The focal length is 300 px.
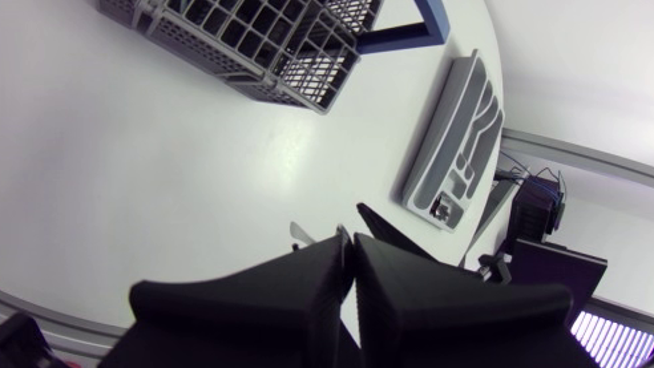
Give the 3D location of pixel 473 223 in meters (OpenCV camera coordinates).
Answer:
(0.476, 0.137, 0.895)

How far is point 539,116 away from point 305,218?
1132 millimetres

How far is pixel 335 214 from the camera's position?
0.455 meters

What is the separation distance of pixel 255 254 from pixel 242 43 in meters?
0.270

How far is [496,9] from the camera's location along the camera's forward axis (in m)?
0.639

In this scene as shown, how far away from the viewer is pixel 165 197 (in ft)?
0.928

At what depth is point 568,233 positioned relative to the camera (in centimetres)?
163.2

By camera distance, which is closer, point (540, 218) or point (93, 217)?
point (93, 217)

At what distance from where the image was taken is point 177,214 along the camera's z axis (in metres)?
0.296

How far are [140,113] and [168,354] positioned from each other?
0.271 m

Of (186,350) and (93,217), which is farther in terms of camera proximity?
(93,217)

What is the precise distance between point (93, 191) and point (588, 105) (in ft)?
4.253

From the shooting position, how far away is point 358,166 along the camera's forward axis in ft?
1.507

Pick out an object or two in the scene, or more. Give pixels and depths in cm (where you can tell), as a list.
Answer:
- cutlery basket (237, 7): 16.3 cm
- drawer organizer (455, 133)

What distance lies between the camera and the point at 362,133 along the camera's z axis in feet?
1.460

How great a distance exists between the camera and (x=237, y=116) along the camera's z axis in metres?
0.312

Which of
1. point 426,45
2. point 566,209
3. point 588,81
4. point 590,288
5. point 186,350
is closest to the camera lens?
point 186,350

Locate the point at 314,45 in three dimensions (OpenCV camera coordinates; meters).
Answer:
(-0.011, -0.103, 0.209)
